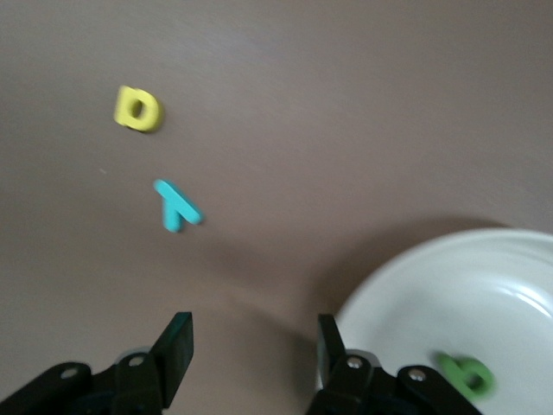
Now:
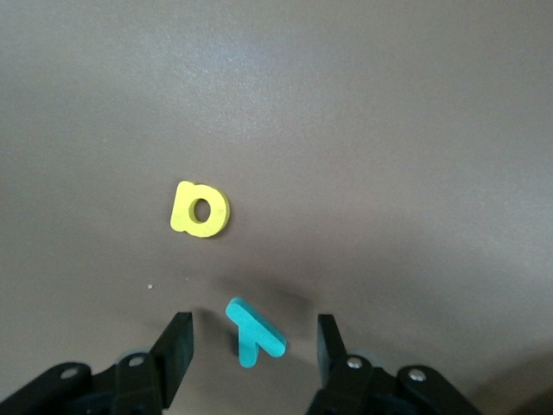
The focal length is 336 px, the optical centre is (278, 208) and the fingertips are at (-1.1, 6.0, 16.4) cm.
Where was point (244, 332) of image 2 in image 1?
[168, 203]
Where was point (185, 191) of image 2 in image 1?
[125, 93]
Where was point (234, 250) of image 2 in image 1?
[164, 143]
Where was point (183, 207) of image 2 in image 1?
[123, 105]
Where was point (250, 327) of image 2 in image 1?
[172, 199]
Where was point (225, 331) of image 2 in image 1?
[154, 201]
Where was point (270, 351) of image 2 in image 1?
[188, 218]
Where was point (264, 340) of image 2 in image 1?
[183, 208]
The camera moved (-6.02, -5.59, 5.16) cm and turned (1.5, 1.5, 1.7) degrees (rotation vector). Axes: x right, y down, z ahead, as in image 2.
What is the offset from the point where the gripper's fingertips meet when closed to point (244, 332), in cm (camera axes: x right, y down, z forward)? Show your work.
Match in image 1: (168, 203)
Lens distortion: small
With the camera's turn undone = (168, 203) rotated by (-1.5, -1.5, -1.7) degrees = (158, 215)
Disparity in y = 215 - 332 = -117 px
Pixels from centre = 215 - 208 = 7 px
Depth = (focal length · move down - pixels from centre · move ahead) / disparity = (336 · (-5.59) - 7 · 5.16) / (-117) = (-1878.24 - 36.12) / (-117) = -1914.36 / (-117) = 16.4 cm
Right of the camera = (x - centre x) · depth / focal length = (244 - 278) · 16.4 / 336 = -1.7 cm
Down from the camera = (y - centre y) · depth / focal length = (332 - 208) · 16.4 / 336 = 6.1 cm
Offset = (right, down, depth) - fingertips = (-1.7, 6.1, 16.4) - (-1.1, 6.0, 16.4) = (-0.6, 0.1, 0.0) cm
If I closed now, would that point be between the fingertips? yes
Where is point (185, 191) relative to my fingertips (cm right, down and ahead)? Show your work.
Match in image 1: (125, 93)
Lens distortion: small
With the camera's turn undone = (125, 93) rotated by (-1.5, -1.5, -1.7) degrees = (112, 106)
Disparity in y = 106 - 191 = -85 px
Pixels from centre = 106 - 208 = -102 px
Depth = (focal length · move down - pixels from centre · move ahead) / disparity = (336 · (-5.59) - (-102) · 5.16) / (-85) = (-1878.24 - (-526.32)) / (-85) = -1351.92 / (-85) = 15.9 cm
Right of the camera = (x - centre x) · depth / focal length = (185 - 278) · 15.9 / 336 = -4.4 cm
Down from the camera = (y - centre y) · depth / focal length = (191 - 208) · 15.9 / 336 = -0.8 cm
Offset = (right, down, depth) - fingertips = (-4.4, -0.8, 15.9) - (-1.1, 6.0, 16.4) = (-3.3, -6.8, -0.5) cm
If I closed now, would that point be between the fingertips? no
